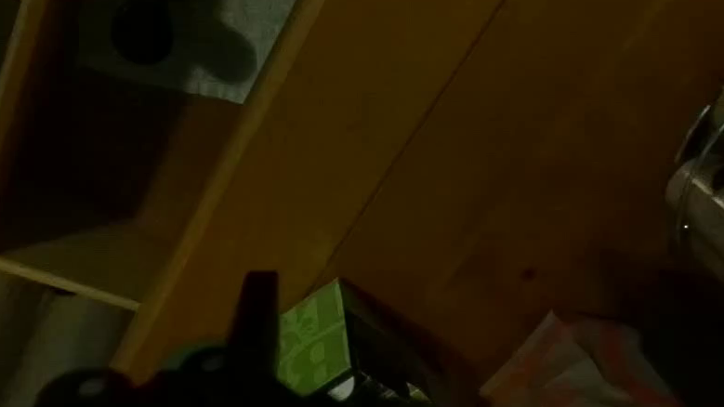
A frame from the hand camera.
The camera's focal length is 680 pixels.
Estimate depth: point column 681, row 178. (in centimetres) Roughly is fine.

42 cm from the camera.

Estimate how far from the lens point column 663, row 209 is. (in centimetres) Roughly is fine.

The camera is 45 cm from point column 663, row 209.

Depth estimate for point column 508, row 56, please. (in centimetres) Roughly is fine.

That's 37 cm.

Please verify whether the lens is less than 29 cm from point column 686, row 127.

no

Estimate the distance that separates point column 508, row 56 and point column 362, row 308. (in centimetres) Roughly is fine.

18 cm

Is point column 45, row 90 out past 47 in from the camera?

no

